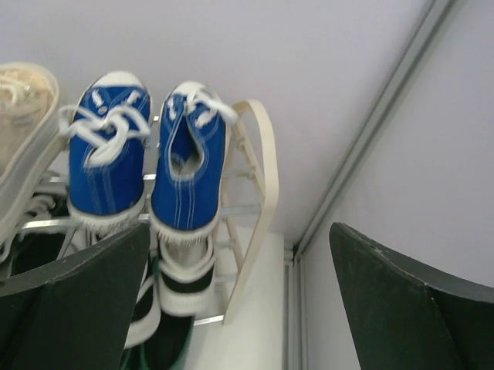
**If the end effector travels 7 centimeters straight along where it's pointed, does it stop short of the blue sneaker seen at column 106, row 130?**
Yep

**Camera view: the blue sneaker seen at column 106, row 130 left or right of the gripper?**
Left

